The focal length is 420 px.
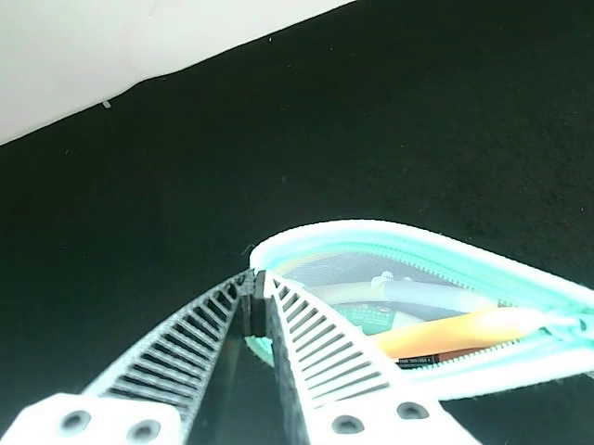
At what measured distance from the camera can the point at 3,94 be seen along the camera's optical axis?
1.148 ft

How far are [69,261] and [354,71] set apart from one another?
27.3 centimetres

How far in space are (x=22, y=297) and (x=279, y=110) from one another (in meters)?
0.26

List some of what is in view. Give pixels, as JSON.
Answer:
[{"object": "white pen", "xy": [419, 294]}, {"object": "orange pen", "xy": [465, 329]}]

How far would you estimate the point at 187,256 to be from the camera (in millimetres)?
326

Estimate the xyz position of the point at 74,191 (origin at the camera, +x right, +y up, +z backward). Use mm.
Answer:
(-184, 25, -349)

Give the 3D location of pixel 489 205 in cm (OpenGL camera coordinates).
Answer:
(13.5, 1.2, -29.3)

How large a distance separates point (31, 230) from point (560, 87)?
42.3 cm

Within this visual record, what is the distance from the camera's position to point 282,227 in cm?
31.5

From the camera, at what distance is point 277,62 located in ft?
1.09

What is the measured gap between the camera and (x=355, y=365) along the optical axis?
0.09 m

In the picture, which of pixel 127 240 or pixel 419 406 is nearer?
pixel 419 406

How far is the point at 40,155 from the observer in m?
0.36

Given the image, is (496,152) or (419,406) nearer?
(419,406)

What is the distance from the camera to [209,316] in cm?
11.5

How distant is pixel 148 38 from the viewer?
34.9cm

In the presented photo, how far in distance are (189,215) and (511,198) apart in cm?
23.6
